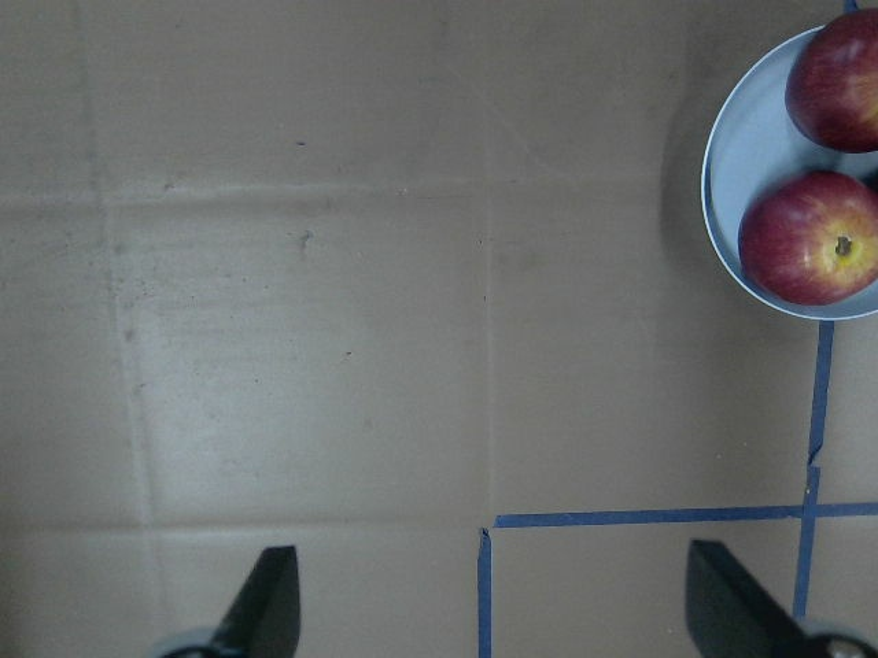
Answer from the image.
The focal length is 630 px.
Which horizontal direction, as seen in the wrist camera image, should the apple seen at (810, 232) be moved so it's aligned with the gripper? Left.
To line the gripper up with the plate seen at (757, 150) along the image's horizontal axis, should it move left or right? Right.
